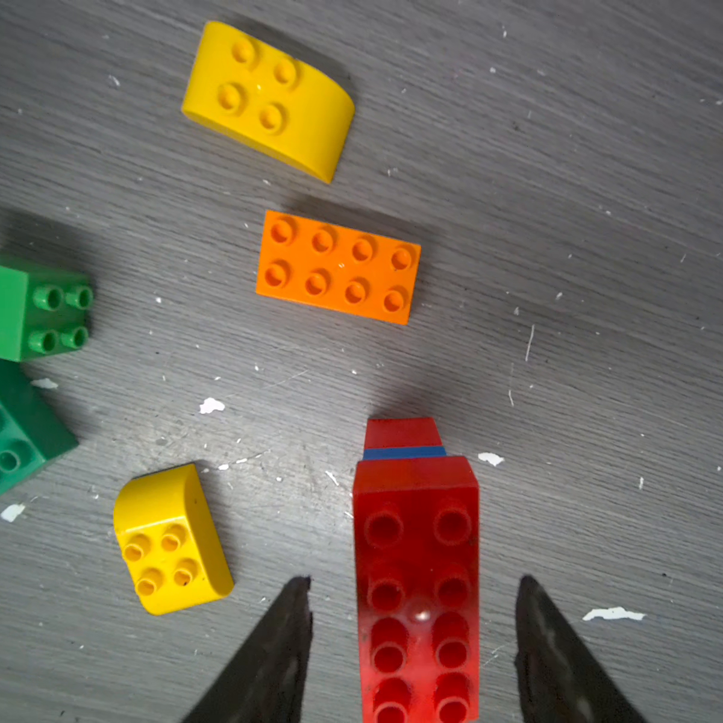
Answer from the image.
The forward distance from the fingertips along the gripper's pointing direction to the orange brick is 9.7 cm.
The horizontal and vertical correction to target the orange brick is 3.7 cm left and 4.8 cm up.
